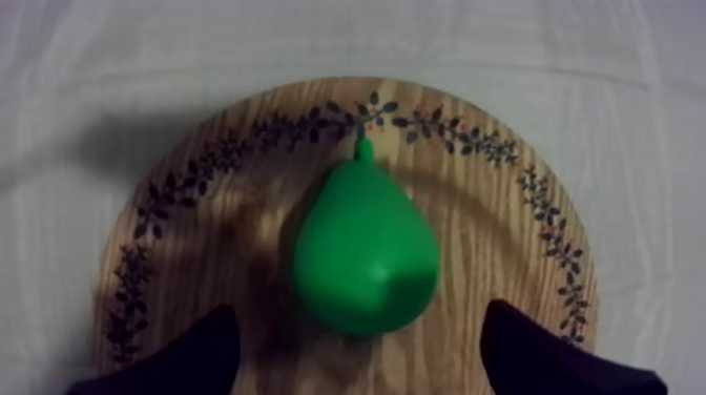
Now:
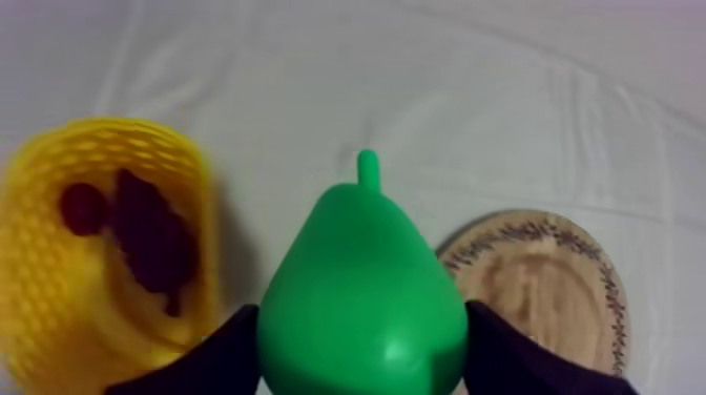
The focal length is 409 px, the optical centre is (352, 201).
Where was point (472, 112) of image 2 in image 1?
out of view
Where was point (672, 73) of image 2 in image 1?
out of view
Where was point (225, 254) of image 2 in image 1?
out of view
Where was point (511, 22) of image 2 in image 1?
out of view
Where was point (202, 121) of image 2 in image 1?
out of view
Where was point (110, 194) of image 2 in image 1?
out of view
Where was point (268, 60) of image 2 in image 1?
out of view
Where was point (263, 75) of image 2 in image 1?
out of view
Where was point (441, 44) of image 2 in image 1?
out of view
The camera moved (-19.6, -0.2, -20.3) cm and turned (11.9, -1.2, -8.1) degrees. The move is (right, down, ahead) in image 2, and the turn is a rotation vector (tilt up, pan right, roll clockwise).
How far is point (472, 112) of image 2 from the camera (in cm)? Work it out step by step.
Match in image 1: out of view, so can't triangulate
Depth ≈ 49.0 cm
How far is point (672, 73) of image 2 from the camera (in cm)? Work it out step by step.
Match in image 1: out of view, so can't triangulate
Depth ≈ 54.8 cm
